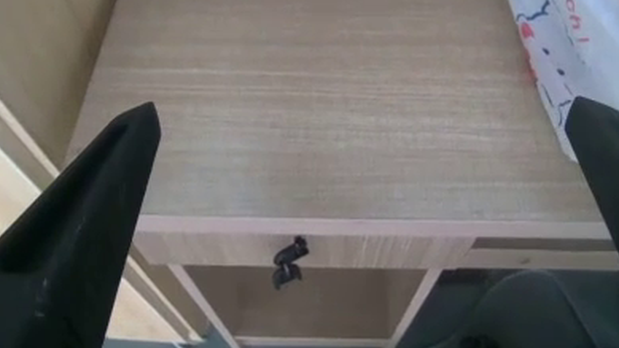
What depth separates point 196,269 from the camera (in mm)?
595

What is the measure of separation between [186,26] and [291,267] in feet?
0.70

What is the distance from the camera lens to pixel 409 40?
421mm

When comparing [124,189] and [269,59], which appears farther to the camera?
[269,59]

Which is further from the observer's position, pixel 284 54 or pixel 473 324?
pixel 473 324

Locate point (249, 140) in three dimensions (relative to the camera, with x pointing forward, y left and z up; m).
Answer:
(0.374, 0.044, 0.023)

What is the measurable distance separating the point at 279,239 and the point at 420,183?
113 millimetres

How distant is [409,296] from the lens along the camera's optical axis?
641 mm

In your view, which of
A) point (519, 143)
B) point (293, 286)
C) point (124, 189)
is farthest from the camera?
point (293, 286)

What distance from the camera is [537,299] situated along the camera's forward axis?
0.98 metres

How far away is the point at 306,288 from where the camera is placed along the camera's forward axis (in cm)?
88.8

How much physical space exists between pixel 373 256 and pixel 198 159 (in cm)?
17.2

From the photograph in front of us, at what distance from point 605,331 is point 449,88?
77.2cm

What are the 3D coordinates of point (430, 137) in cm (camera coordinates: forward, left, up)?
(37.5, -8.5, 2.6)

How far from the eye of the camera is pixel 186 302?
81.2 cm

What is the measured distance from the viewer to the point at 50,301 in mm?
79

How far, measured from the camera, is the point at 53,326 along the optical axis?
0.262 feet

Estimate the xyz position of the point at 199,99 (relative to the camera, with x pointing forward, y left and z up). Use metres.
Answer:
(0.392, 0.083, 0.056)

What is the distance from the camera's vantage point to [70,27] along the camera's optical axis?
0.41 metres

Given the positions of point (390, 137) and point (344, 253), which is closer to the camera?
point (390, 137)

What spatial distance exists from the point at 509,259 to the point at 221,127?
269mm

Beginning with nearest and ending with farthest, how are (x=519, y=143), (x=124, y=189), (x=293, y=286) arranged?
1. (x=124, y=189)
2. (x=519, y=143)
3. (x=293, y=286)

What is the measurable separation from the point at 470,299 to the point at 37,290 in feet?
3.23
